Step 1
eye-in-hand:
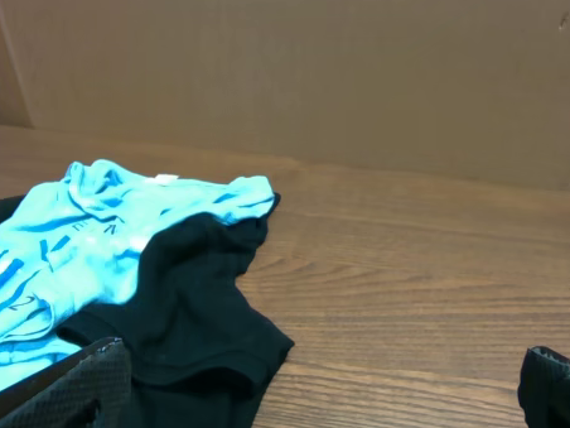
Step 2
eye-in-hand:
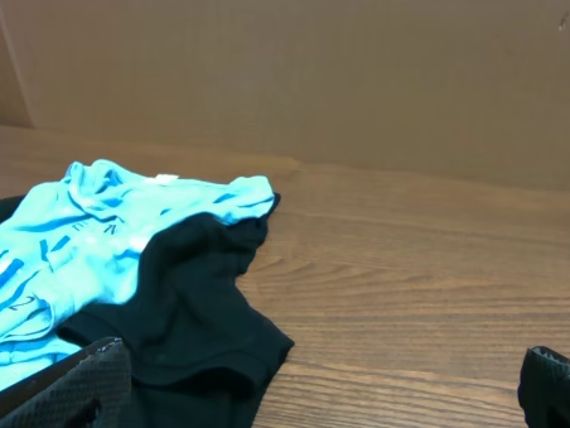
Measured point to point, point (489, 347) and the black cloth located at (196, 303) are 0.233 m apart.
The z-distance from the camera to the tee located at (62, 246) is 0.358 m.
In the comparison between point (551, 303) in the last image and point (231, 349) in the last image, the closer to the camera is point (231, 349) in the last image.
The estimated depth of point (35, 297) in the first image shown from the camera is 0.283 m.
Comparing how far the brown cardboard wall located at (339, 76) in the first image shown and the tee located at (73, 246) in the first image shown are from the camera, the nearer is the tee.
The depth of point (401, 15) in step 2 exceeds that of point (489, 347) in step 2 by 0.182 m.
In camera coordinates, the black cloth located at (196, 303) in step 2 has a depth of 0.317 m.
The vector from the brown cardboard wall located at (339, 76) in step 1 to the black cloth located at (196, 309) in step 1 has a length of 0.372 m.
